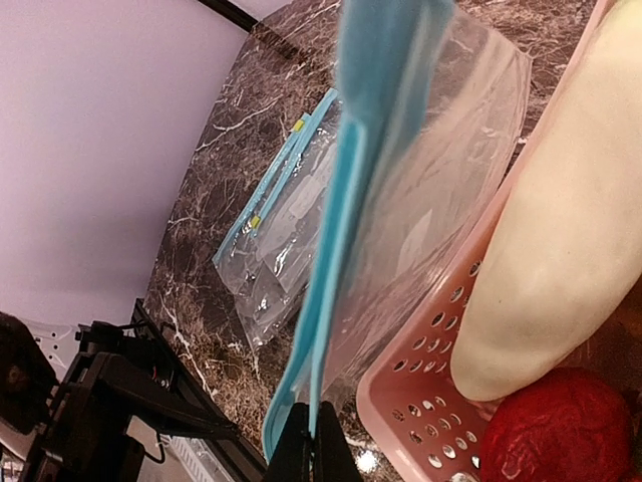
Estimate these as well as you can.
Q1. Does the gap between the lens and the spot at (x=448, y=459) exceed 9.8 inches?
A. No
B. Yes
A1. A.

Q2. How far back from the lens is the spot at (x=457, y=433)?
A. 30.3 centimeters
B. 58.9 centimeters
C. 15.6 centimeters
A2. C.

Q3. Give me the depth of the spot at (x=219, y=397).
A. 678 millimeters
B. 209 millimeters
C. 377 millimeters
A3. C.

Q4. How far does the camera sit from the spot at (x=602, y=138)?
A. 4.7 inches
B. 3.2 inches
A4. B.

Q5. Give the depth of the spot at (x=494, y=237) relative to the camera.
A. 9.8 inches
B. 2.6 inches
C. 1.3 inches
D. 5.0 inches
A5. D.

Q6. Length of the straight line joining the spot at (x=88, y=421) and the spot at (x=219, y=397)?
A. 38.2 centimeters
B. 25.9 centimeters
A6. B.

